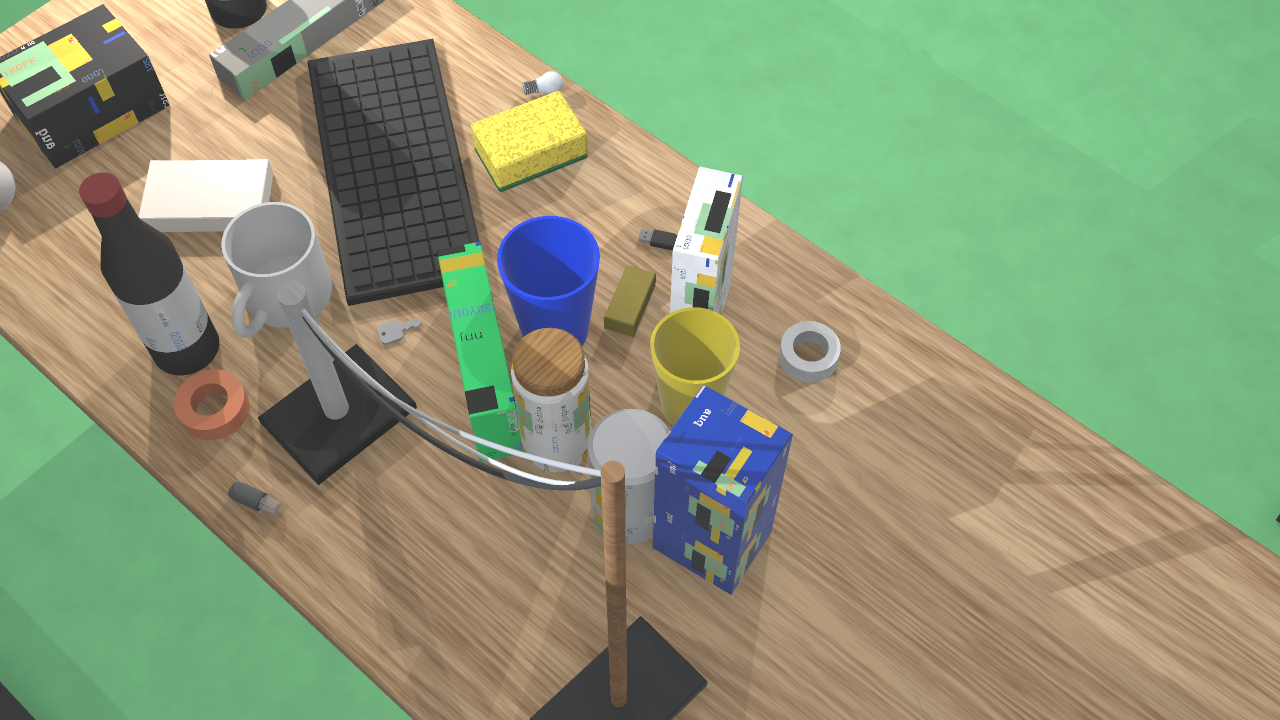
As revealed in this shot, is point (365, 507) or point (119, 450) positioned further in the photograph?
point (119, 450)

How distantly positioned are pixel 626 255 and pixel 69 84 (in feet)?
1.816

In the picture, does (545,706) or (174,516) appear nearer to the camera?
(545,706)

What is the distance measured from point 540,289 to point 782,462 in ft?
1.078

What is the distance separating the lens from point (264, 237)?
1.238 meters

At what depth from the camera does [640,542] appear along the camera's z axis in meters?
1.121

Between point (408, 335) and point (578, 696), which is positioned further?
point (408, 335)

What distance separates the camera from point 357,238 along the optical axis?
1.264 metres

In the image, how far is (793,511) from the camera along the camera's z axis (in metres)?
1.143

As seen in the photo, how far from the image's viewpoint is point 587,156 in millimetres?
1335

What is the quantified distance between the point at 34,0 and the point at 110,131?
116.5cm

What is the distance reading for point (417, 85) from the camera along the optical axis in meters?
1.365

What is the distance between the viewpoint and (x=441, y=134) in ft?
4.358

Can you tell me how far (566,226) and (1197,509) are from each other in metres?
0.586

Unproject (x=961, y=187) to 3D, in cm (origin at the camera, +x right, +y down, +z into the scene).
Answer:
(50.2, -26.9, 211.6)

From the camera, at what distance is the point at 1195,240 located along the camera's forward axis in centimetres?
206.6

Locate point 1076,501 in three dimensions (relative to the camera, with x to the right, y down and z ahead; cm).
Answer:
(37.0, 12.0, 114.9)
